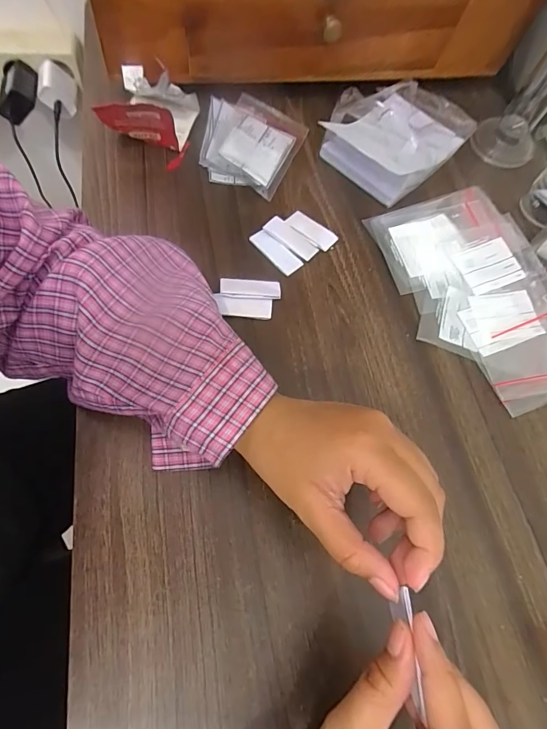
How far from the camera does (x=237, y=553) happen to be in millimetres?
236

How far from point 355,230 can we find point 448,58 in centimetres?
20.3

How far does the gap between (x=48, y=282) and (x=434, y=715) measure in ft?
0.87

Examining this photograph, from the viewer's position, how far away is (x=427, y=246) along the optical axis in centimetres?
34.8

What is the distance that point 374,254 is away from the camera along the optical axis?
1.129ft

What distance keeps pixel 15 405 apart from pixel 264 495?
0.37 meters

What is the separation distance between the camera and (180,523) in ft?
0.79

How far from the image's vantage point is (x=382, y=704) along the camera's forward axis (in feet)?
0.52

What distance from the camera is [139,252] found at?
9.82 inches

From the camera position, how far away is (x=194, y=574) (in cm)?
22.9

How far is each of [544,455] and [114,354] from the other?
0.29m

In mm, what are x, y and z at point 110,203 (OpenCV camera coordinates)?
(-144, -139, 334)

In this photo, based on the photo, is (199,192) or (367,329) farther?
(199,192)

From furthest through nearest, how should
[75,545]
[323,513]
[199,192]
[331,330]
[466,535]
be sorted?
[199,192] > [331,330] > [466,535] > [75,545] > [323,513]

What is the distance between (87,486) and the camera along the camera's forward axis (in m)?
0.24

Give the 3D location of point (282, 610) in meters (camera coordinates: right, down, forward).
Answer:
(0.003, 0.141, 0.227)

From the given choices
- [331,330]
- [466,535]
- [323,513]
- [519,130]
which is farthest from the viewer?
[519,130]

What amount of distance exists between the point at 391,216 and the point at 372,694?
329mm

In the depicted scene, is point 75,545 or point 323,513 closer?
point 323,513

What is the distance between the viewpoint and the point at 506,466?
284 millimetres

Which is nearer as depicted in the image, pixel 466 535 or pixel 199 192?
pixel 466 535

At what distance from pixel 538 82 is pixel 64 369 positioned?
455 millimetres

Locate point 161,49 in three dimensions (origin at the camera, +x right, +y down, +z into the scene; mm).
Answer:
(-99, -270, 337)
